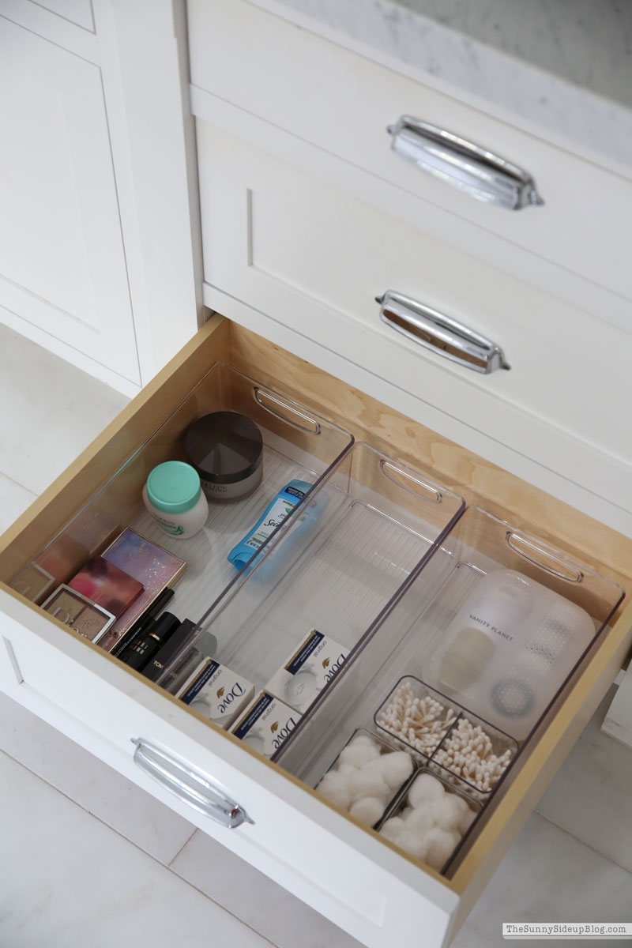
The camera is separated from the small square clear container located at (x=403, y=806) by 1.23 m.
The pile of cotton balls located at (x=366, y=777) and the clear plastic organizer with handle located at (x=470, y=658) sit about 0.15 m from each other.
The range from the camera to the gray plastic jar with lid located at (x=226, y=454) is 1.37 m.
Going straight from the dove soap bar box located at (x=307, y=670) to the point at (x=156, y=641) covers 0.13 m.
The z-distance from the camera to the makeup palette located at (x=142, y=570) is 1.34 m.
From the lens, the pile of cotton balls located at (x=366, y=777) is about 1.23 m away.
